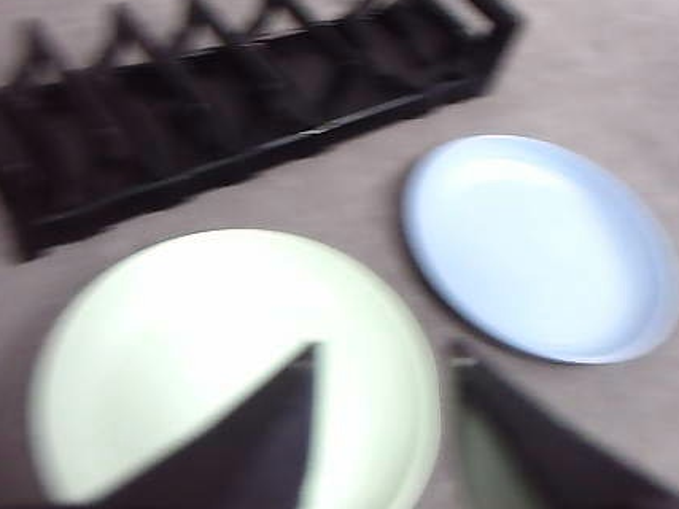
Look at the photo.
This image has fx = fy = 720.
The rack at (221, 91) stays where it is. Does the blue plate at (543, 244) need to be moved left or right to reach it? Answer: left
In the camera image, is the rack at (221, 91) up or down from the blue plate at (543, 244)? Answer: up
